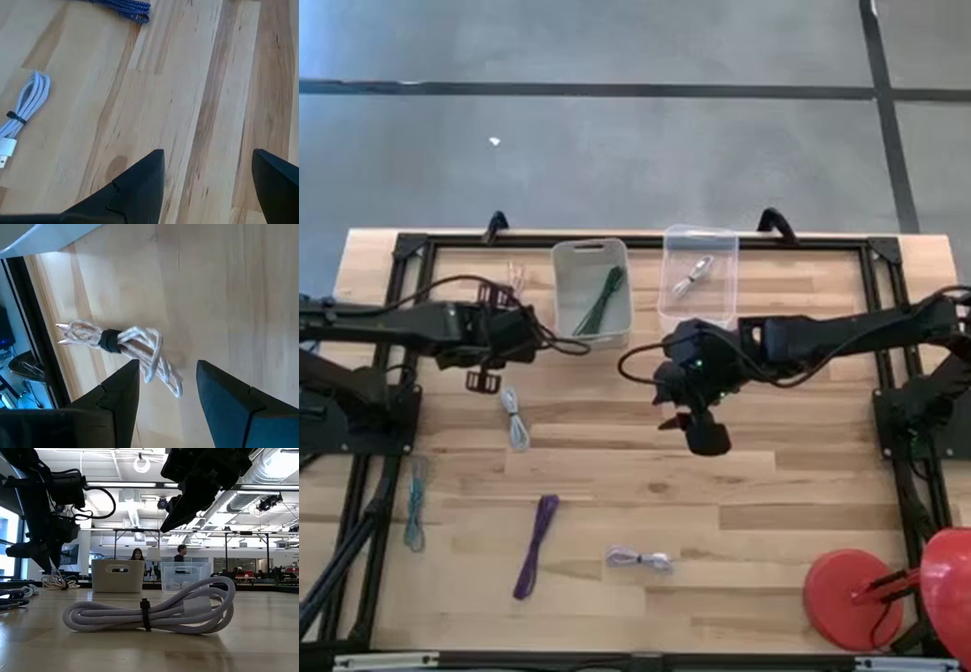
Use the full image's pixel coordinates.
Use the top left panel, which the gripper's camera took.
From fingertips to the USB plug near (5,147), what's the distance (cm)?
23.3 cm

